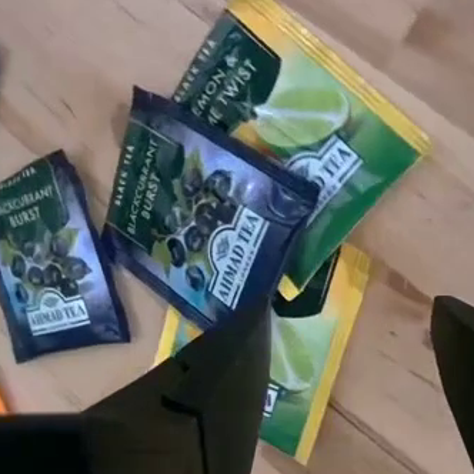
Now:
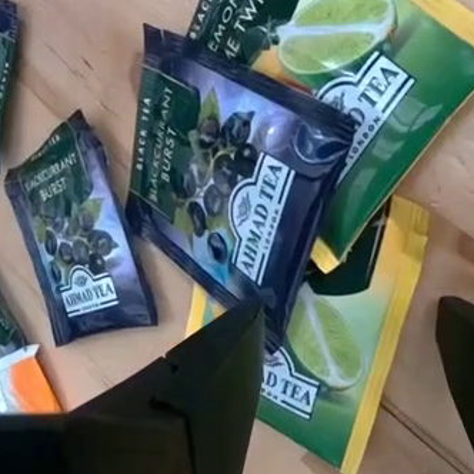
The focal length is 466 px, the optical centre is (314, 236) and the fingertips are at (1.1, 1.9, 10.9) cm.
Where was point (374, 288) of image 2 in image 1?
[325, 312]
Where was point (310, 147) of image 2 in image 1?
[282, 205]
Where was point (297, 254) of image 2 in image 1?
[268, 286]
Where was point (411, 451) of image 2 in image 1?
[352, 439]
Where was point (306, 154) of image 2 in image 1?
[279, 210]
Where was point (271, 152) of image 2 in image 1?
[249, 205]
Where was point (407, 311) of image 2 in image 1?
[351, 330]
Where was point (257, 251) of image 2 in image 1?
[233, 283]
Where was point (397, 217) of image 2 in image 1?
[346, 259]
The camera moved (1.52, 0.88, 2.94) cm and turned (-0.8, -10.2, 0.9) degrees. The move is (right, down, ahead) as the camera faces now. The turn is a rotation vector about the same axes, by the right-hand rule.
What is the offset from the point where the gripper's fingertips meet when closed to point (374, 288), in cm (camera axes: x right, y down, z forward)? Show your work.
In image 1: (325, 312)
Lens distortion: small
With the camera's turn undone = (325, 312) rotated by (0.8, 10.2, -0.9) degrees = (410, 306)
Shift in x = 410 − 374 = 36 px
Pixels from centre = 410 − 314 = 96 px
Depth = (focal length × move right − pixels from centre × move ahead) / shift = (466 × 1.52 − 96 × 2.94) / 36 = (708.32 − 282.24) / 36 = 426.08 / 36 = 11.8 cm
Right of the camera = (x − centre x) × depth / focal length = (374 − 314) × 11.8 / 466 = 1.5 cm
Down from the camera = (y − centre y) × depth / focal length = (288 − 236) × 11.8 / 466 = 1.3 cm
Offset = (right, down, depth) − fingertips = (1.5, 1.3, 11.8) − (1.1, 1.9, 10.9) = (0.4, -0.6, 0.9) cm
Would closing now pinch that exact spot? maybe
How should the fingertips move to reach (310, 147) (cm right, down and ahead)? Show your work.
In image 1: (282, 205)
Lens distortion: small
With the camera's turn undone = (282, 205) rotated by (0.8, 10.2, -0.9) degrees = (365, 198)
Shift in x = 365 − 310 = 55 px
Pixels from centre = 365 − 314 = 51 px
Depth = (focal length × move right − pixels from centre × move ahead) / shift = (466 × 1.52 − 51 × 2.94) / 55 = (708.32 − 149.94) / 55 = 558.38 / 55 = 10.2 cm
Right of the camera = (x − centre x) × depth / focal length = (310 − 314) × 10.2 / 466 = -0.1 cm
Down from the camera = (y − centre y) × depth / focal length = (147 − 236) × 10.2 / 466 = -1.9 cm
Offset = (right, down, depth) − fingertips = (-0.1, -1.9, 10.2) − (1.1, 1.9, 10.9) = (-1.2, -3.8, -0.7) cm
Would closing now pinch that exact spot? no
